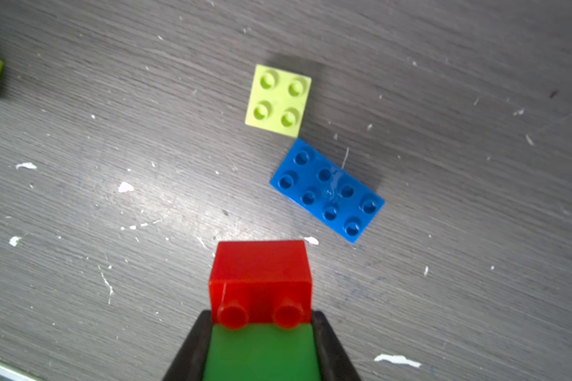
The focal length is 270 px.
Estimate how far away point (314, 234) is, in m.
0.186
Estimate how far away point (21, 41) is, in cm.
17.7
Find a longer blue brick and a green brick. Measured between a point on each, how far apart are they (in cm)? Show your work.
Longer blue brick: pixel (327, 190), depth ≈ 15.7 cm
Green brick: pixel (260, 359), depth ≈ 7.2 cm
Gap across the image ≈ 5.3 cm
Depth gap = 15.7 − 7.2 = 8.5 cm
Total distance = √(gap across the image² + depth gap²) = √(5.3² + 8.5²) = 10.0 cm
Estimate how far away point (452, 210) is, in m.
0.174
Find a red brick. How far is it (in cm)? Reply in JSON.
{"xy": [260, 274], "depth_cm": 7.8}
